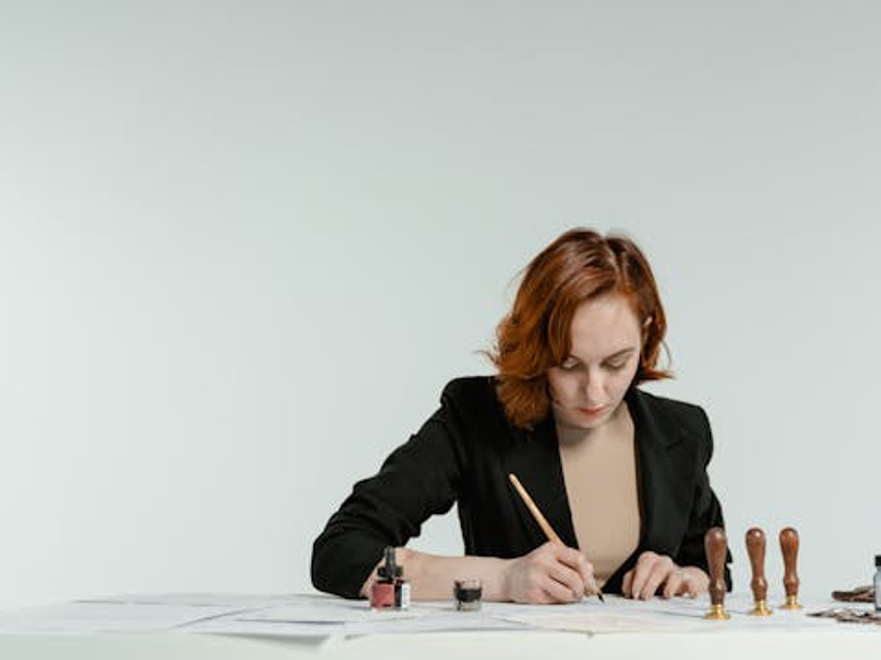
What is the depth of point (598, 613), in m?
1.354
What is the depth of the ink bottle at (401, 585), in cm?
146.6
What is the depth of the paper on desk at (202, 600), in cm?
168.1
